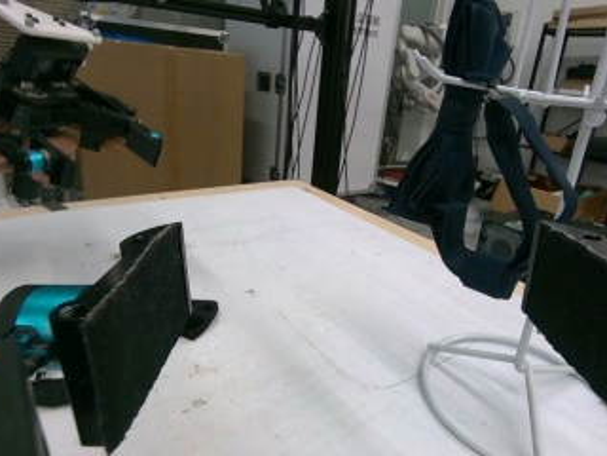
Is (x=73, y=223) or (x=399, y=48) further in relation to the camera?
(x=399, y=48)

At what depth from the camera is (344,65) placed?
4.757 feet

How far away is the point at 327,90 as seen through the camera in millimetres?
1477

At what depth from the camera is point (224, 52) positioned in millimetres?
2020

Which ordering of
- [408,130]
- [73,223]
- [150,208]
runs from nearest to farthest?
1. [73,223]
2. [150,208]
3. [408,130]

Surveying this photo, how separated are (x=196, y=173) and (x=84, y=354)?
6.883ft

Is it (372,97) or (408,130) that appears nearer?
(372,97)

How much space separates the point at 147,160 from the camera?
37.5 centimetres

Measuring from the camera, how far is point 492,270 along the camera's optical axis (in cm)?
21.0

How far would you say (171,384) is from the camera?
0.921 ft

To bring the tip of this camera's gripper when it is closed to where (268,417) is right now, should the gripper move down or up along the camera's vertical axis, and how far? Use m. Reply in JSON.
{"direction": "down", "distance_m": 0.113}

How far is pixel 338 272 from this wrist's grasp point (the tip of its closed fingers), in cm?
34.5

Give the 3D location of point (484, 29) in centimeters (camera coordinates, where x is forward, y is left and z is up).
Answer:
(19.3, -8.7, 9.5)

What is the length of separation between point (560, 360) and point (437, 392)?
0.12 meters

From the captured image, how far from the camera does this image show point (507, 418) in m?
0.27

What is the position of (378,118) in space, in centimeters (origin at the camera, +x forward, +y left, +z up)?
(262.5, -48.0, 69.9)

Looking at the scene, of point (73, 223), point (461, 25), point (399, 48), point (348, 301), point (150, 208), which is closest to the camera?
point (461, 25)

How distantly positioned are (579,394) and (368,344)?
0.16 metres

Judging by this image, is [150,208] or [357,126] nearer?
[150,208]

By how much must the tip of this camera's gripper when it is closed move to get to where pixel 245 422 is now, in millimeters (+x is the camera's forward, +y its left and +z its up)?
(144, 47, -114)

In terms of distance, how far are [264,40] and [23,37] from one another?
2179 mm

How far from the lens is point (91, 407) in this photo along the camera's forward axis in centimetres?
6.4

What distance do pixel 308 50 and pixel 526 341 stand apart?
145.1 centimetres

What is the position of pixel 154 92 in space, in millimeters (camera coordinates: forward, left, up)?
(1847, 663, 605)

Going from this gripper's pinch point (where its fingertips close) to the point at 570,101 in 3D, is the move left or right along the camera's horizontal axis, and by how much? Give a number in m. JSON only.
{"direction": "right", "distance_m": 0.128}

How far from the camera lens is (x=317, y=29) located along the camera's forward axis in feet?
4.64

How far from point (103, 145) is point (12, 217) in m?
0.24
